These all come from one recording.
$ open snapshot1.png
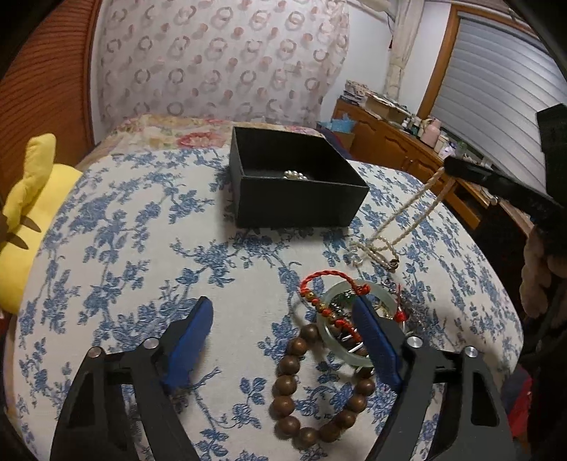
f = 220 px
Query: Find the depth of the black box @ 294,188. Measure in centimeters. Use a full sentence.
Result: The camera sees the black box @ 294,188 at a depth of 18.2 cm.
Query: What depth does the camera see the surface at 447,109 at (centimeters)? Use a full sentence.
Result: From where the picture was taken, the surface at 447,109 is about 122.5 cm away.
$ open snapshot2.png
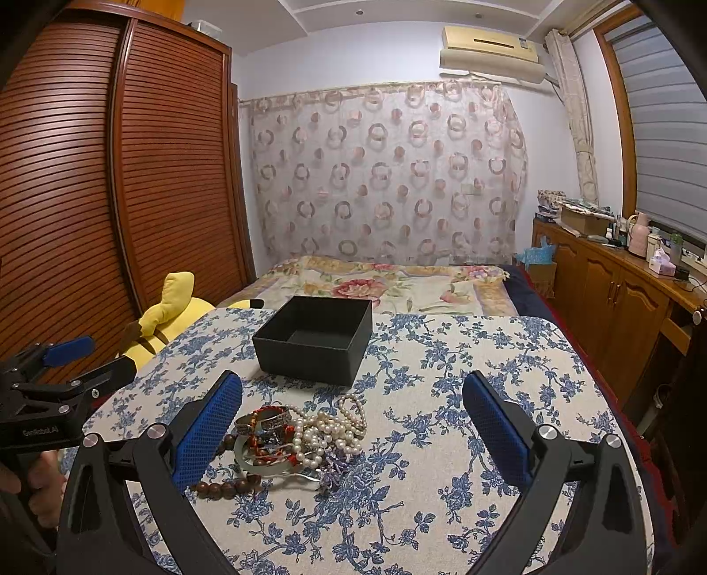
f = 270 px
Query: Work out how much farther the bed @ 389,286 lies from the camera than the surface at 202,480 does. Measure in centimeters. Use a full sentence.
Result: How much farther the bed @ 389,286 is than the surface at 202,480 from the camera: 112.2 cm.
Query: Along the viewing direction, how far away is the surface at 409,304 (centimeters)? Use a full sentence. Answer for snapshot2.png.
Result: Along the camera's viewing axis, the surface at 409,304 is 112.9 cm out.
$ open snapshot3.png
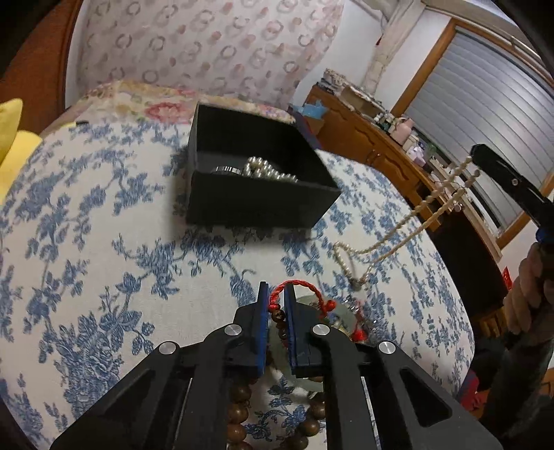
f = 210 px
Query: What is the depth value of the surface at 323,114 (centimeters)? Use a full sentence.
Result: Seen from the camera, the surface at 323,114 lies at a depth of 174.2 cm.
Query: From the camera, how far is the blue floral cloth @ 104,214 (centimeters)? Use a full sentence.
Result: The photo places the blue floral cloth @ 104,214 at a depth of 13.2 cm.
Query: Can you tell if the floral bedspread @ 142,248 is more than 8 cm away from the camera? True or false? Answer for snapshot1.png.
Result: True
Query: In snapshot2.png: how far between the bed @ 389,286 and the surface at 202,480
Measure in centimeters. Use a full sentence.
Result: The vector from the bed @ 389,286 to the surface at 202,480 has a length of 119.2 cm.
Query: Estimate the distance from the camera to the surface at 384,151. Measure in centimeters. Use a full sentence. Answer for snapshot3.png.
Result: The surface at 384,151 lies at roughly 129.9 cm from the camera.
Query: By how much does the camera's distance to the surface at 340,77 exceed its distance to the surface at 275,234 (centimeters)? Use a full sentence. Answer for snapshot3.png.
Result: Taking the surface at 275,234 as the reference, the surface at 340,77 is farther away by 148.5 cm.
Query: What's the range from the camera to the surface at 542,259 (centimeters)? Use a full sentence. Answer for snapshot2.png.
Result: The surface at 542,259 appears at a camera distance of 156.0 cm.
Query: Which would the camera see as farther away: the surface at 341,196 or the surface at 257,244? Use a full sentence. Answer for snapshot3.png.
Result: Between the surface at 341,196 and the surface at 257,244, the object deeper in the scene is the surface at 341,196.
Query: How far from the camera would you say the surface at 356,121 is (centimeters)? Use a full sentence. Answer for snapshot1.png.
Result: By my estimate, the surface at 356,121 is 173.5 cm from the camera.
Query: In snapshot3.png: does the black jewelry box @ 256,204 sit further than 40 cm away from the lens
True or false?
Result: False
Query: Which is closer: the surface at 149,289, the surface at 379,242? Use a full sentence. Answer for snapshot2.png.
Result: Of the surface at 149,289 and the surface at 379,242, the one in front from the camera's view is the surface at 149,289.
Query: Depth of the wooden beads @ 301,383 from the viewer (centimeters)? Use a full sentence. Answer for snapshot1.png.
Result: The wooden beads @ 301,383 have a depth from the camera of 12.1 cm.
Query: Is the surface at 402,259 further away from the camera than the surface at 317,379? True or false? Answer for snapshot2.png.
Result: True
